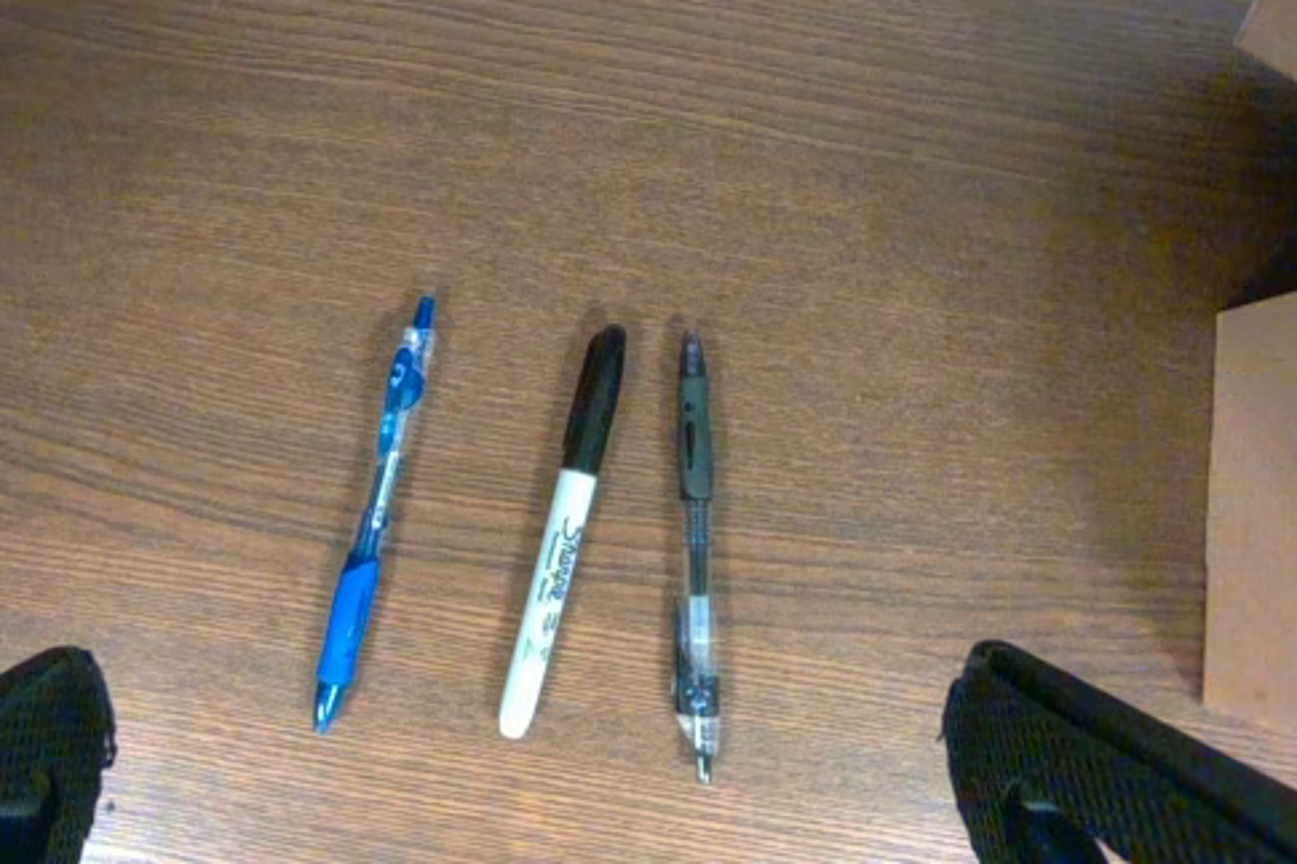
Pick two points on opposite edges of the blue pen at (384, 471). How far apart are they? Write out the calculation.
Physical span: about 14.4 cm
Endpoints: (320, 731), (428, 298)
Apparent span = sqrt((428 - 320)^2 + (731 - 298)^2) = 446 px
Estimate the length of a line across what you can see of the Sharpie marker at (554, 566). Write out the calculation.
Physical span: about 13.5 cm
Endpoints: (514, 736), (612, 327)
Apparent span = sqrt((612 - 514)^2 + (736 - 327)^2) = 421 px
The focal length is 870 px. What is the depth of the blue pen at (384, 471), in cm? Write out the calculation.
Depth = focal length * physical span / apparent span = 870 * 14.4 / 446 = 28.1 cm
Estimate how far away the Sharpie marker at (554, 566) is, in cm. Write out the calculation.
Depth = focal length * physical span / apparent span = 870 * 13.5 / 421 = 27.9 cm
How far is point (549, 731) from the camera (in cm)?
28.0
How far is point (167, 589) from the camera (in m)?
0.286
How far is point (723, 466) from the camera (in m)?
0.293
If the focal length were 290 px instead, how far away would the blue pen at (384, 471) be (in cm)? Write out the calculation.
Depth = focal length * physical span / apparent span = 290 * 14.4 / 446 = 9.4 cm
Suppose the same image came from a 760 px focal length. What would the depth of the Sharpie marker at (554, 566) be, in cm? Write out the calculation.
Depth = focal length * physical span / apparent span = 760 * 13.5 / 421 = 24.4 cm
